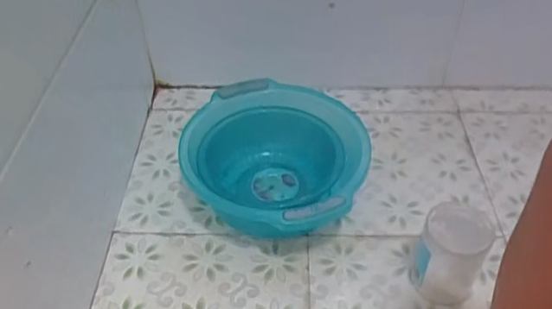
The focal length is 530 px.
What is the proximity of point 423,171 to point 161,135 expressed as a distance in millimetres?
505

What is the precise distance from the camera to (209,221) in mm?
869

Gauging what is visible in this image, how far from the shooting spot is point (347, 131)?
912 mm

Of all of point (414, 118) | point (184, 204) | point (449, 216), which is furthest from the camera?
point (414, 118)

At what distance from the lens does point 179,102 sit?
1.136 meters

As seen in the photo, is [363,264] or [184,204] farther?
[184,204]

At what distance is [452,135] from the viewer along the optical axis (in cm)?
97.9

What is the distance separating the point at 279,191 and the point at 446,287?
31.6cm

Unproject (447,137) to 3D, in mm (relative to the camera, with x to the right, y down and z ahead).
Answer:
(316, -31, 972)

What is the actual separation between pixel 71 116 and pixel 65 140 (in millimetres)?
64

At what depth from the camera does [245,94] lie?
94.7cm

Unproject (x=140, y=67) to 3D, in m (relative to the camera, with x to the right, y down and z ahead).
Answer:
(-0.284, -0.183, 1.107)

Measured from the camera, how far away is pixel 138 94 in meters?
1.111

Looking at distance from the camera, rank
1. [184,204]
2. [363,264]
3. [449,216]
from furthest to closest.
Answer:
[184,204]
[363,264]
[449,216]

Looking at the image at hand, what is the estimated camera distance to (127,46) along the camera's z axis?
1.050 metres

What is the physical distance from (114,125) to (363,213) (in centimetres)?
49.0

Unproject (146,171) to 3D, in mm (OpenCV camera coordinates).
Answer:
(-236, 31, 964)

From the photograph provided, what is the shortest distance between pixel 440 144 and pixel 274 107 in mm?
311

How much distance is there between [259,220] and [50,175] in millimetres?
337

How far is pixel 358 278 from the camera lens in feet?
2.528

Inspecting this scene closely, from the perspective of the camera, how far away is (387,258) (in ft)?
2.606

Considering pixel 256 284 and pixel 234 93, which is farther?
pixel 234 93

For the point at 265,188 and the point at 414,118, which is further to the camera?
the point at 414,118
